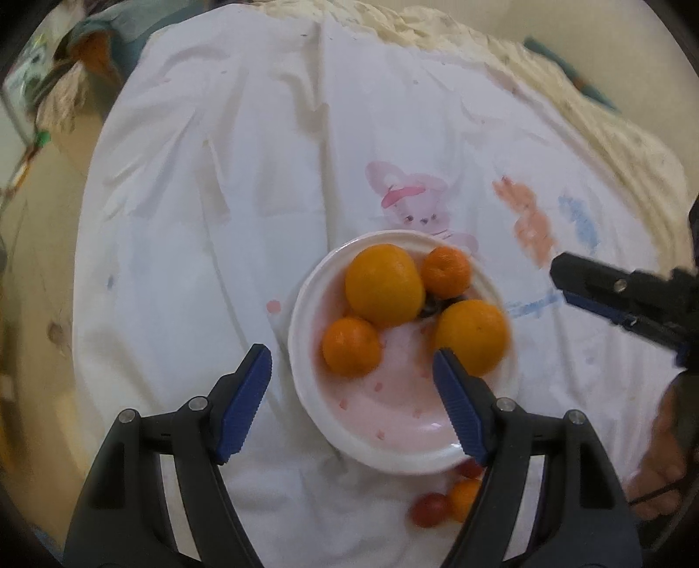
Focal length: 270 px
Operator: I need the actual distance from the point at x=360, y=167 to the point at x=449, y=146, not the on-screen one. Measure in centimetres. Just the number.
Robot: 13.9
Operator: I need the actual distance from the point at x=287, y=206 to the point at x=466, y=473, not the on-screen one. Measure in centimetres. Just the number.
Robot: 27.3
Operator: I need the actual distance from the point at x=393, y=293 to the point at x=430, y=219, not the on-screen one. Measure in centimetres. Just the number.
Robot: 11.7
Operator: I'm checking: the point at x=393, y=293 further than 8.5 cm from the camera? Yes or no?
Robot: Yes.
